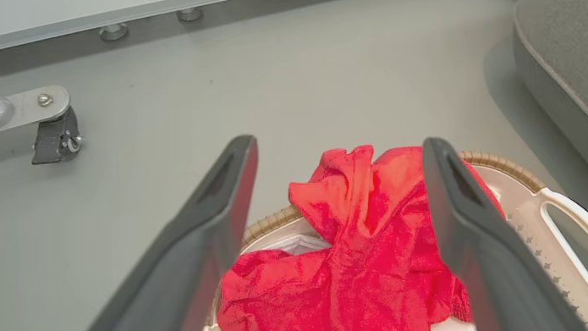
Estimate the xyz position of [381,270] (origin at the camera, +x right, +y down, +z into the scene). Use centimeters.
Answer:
(7.1, 8.2, 32.8)

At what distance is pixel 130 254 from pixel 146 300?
0.429 m

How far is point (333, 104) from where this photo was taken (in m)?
0.562

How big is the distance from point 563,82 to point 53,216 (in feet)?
1.956

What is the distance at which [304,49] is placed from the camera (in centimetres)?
61.4

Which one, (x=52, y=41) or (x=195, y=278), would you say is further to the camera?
(x=52, y=41)

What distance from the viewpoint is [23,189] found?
0.499 m

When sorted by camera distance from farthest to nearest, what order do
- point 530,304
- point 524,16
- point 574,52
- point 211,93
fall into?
1. point 211,93
2. point 524,16
3. point 574,52
4. point 530,304

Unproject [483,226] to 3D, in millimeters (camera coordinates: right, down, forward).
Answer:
(37, 12, 77)

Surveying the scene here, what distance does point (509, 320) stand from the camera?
0.064 metres

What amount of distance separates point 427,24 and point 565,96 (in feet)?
0.898

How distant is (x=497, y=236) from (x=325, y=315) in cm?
27.0

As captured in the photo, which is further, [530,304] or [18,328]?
[18,328]

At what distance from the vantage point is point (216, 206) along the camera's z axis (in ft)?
0.274

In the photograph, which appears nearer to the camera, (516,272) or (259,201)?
(516,272)

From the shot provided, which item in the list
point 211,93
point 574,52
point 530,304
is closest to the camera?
point 530,304

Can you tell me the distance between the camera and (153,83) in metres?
0.578

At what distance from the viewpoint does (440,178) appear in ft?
0.302

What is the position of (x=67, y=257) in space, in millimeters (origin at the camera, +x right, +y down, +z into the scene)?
(-239, 97, 461)

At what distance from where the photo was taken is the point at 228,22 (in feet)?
2.101

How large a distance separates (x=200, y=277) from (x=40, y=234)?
0.479 metres

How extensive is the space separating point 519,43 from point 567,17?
82 mm

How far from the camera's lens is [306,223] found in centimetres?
32.6
